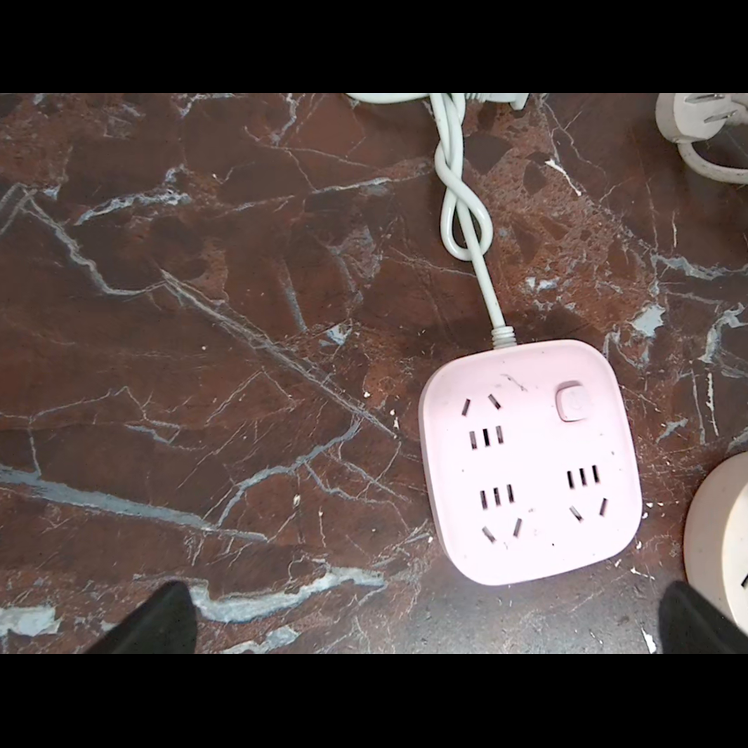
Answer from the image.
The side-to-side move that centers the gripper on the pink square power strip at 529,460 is 4.8 cm right.
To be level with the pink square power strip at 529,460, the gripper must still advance 11.1 cm.
